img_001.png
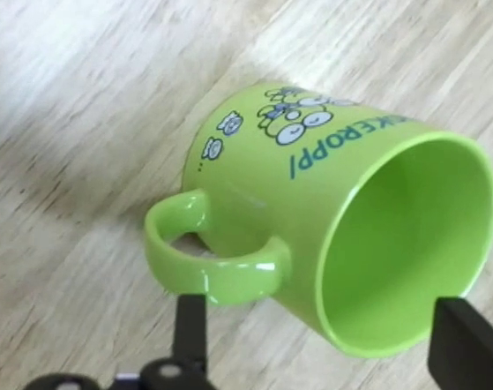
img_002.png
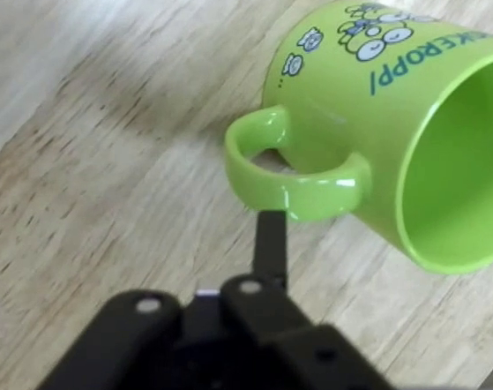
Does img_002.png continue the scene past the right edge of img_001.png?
no
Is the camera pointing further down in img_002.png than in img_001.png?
yes
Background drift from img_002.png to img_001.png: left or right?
left
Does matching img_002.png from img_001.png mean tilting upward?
no
